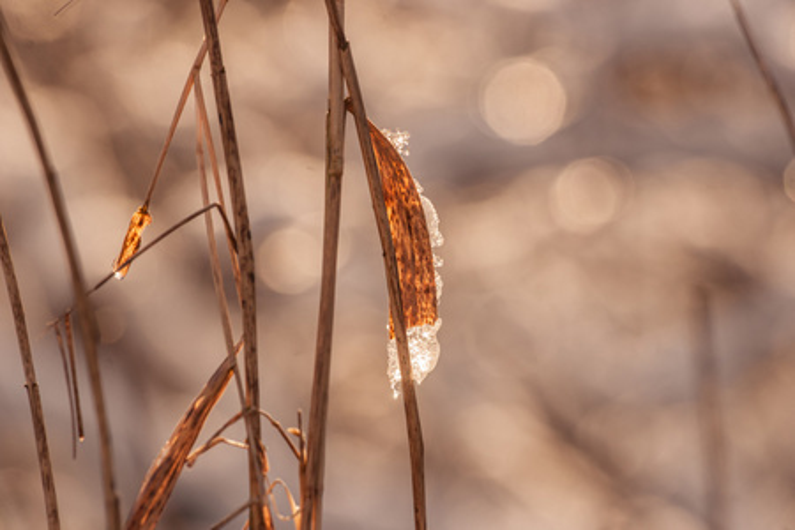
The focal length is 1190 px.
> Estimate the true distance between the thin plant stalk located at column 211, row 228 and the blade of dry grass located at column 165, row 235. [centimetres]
I'd say 3.5 centimeters.
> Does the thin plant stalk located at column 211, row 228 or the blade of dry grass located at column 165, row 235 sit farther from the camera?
The thin plant stalk.
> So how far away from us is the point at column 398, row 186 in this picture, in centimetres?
Its depth is about 26.7 centimeters.
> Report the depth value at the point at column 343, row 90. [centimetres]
Approximately 24.2 centimeters.
